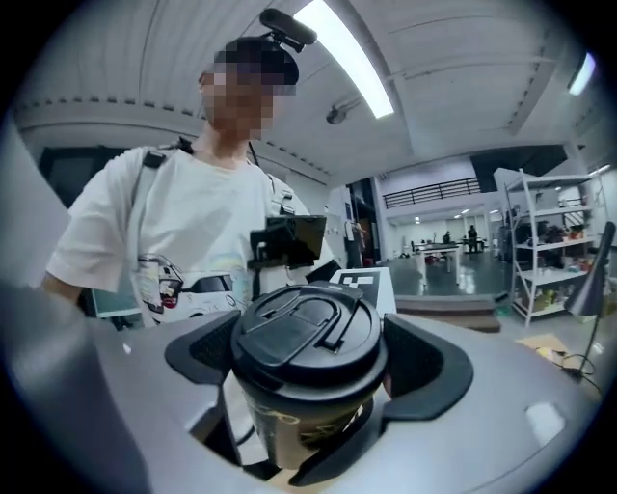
Input: Is pixel (x=415, y=310) nearer to the point the photo was taken from than pixel (x=335, y=116)?
[A] Yes
[B] No
Output: B
Input: If I drew a straight line from pixel (x=411, y=310) to pixel (x=415, y=310), how long would it be?
[A] 0.04 metres
[B] 0.06 metres
Output: B
Input: Pixel (x=411, y=310) — depth?
[A] 1.83 metres
[B] 3.81 metres
Output: A
